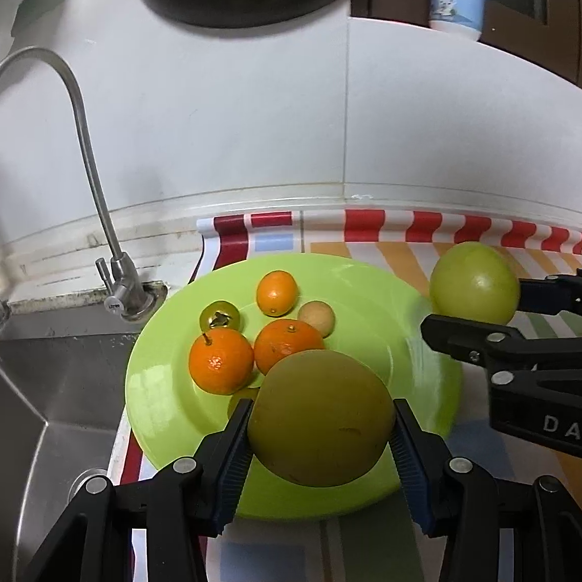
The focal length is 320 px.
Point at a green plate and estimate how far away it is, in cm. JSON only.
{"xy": [378, 311], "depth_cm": 23.4}
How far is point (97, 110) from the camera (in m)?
0.208
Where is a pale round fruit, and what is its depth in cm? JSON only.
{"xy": [315, 313], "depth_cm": 21.0}
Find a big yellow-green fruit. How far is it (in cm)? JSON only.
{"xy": [321, 422], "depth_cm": 8.6}
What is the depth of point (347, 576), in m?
0.113
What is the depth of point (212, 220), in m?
0.298
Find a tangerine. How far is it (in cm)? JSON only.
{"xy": [221, 357], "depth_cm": 16.7}
